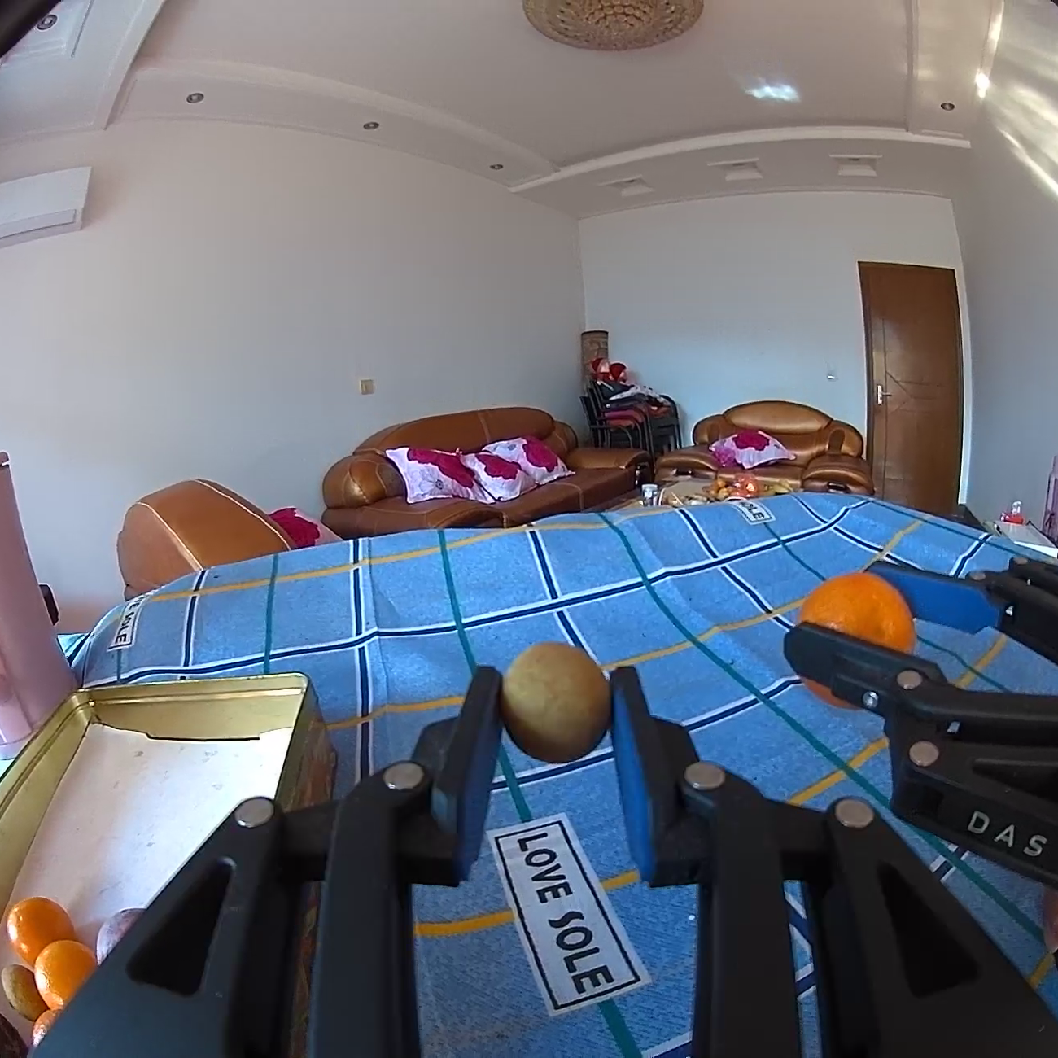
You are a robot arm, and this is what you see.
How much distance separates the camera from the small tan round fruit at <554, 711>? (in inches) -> Around 4.1 inches.
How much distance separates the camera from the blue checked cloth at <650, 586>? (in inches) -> Around 15.9 inches.
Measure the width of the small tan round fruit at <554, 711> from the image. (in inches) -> Around 1.0 inches.
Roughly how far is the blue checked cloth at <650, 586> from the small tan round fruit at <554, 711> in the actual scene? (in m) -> Around 0.311 metres.
